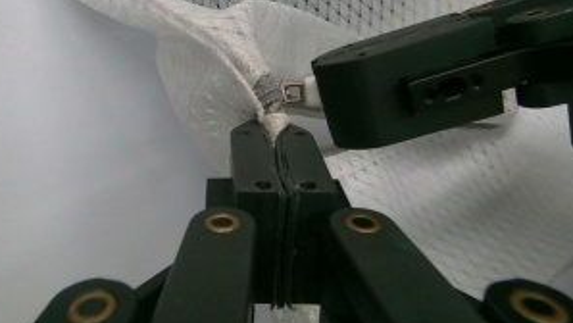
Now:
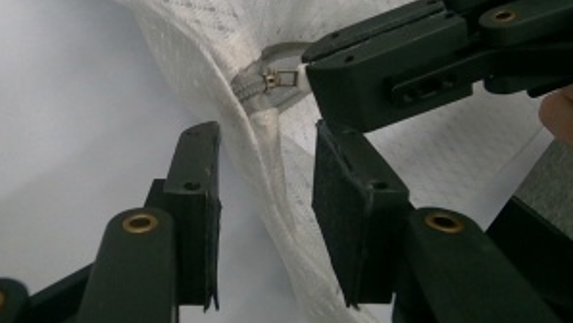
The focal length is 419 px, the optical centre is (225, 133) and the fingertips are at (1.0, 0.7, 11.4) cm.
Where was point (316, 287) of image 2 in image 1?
out of view
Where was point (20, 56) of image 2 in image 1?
[40, 92]
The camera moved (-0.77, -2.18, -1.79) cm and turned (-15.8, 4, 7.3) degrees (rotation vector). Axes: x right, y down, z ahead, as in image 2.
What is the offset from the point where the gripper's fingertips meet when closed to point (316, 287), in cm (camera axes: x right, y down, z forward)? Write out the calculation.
In image 1: out of view, so can't triangulate
Depth ≈ 12.4 cm
Right of the camera = (x - centre x) * depth / focal length = (316 - 225) * 12.4 / 419 = 2.7 cm
Down from the camera = (y - centre y) * depth / focal length = (287 - 133) * 12.4 / 419 = 4.6 cm
From the fingertips = (right, down, depth) - fingertips = (2.7, 4.6, 12.4) - (1.0, 0.7, 11.4) = (1.7, 3.9, 1.0) cm
Would closing now pinch that exact spot? no
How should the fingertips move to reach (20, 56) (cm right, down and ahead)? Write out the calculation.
In image 1: (40, 92)
Lens distortion: small
Corrected for the turn = (40, 92) rotated by (15.8, -4, -7.3) degrees = (-21, -5)
Disparity in y = -5 - 56 = -61 px
Pixels from centre = -5 - 133 = -138 px
Depth = (focal length * move down - pixels from centre * move ahead) / disparity = (419 * (-2.18) - (-138) * (-1.79)) / (-61) = (-913.42 - 247.02) / (-61) = -1160.44 / (-61) = 19.0 cm
Right of the camera = (x - centre x) * depth / focal length = (20 - 225) * 19.0 / 419 = -9.3 cm
Down from the camera = (y - centre y) * depth / focal length = (56 - 133) * 19.0 / 419 = -3.5 cm
From the fingertips = (right, down, depth) - fingertips = (-9.3, -3.5, 19.0) - (1.0, 0.7, 11.4) = (-10.3, -4.2, 7.6) cm
Would closing now pinch that exact spot? no
